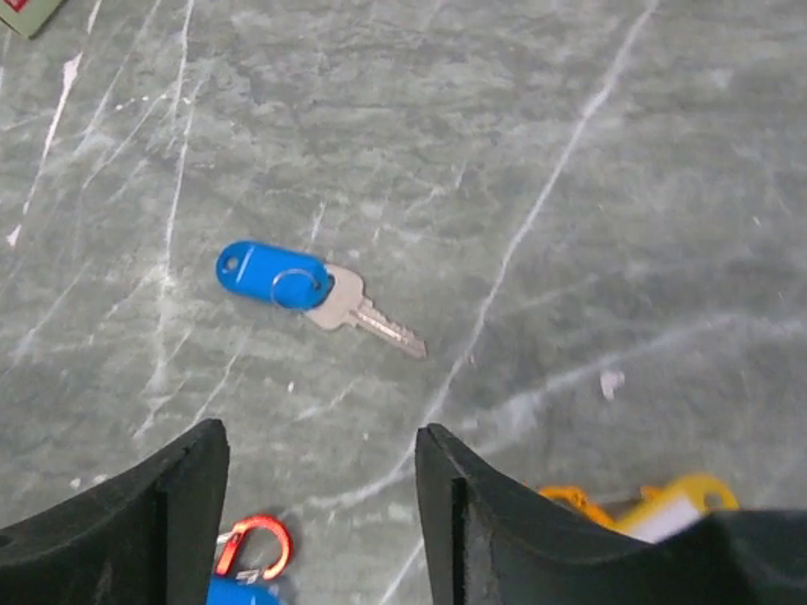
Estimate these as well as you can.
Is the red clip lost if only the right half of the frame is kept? yes
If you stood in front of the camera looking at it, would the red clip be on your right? yes
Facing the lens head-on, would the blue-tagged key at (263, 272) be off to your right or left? right
